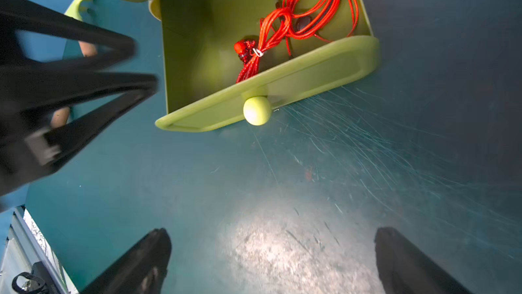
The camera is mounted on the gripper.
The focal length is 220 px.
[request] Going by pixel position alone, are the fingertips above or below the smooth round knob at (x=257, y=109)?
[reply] below
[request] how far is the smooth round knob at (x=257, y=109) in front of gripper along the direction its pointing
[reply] 9.9 cm
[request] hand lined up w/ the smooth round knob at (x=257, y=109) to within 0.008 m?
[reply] no
